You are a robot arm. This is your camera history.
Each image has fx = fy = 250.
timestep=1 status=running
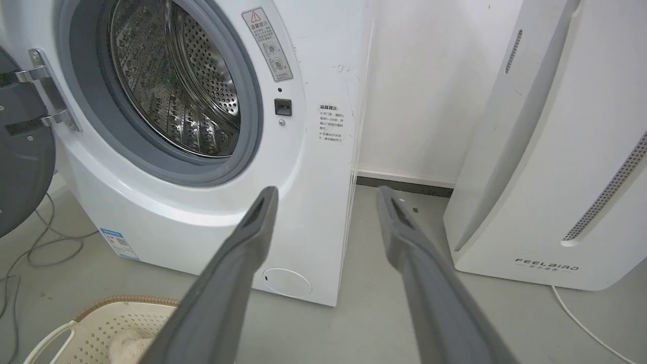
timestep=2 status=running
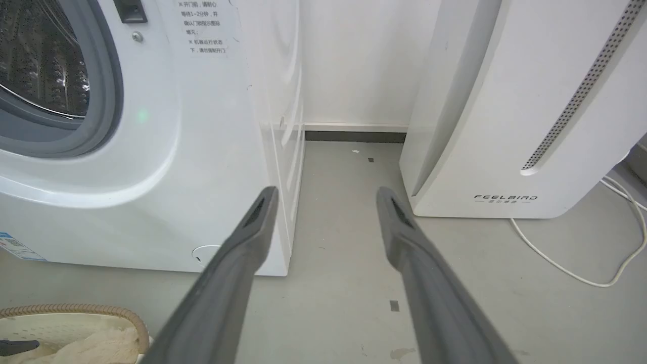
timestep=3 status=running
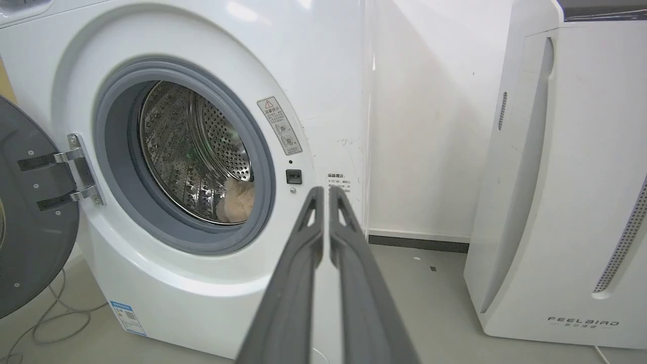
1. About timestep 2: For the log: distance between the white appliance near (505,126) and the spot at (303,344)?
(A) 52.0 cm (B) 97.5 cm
A
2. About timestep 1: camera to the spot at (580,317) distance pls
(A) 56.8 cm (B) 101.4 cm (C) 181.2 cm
A
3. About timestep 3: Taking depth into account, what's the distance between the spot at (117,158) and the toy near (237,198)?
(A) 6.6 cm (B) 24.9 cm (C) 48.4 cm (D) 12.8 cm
B
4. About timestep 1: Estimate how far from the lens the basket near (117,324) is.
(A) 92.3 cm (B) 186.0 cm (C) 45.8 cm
C
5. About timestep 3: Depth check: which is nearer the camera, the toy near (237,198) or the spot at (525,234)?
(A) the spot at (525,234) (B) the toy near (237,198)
A
